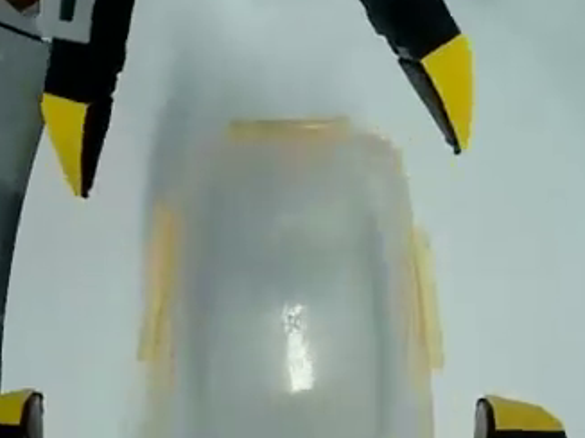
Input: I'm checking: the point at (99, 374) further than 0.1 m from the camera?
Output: yes
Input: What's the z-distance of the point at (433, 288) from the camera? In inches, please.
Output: 8.7 in
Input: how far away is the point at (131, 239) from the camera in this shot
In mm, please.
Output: 239 mm
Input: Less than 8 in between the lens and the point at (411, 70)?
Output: yes
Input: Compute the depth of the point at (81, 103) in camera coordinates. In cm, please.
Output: 12.1 cm
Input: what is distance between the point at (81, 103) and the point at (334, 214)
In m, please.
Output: 0.169 m
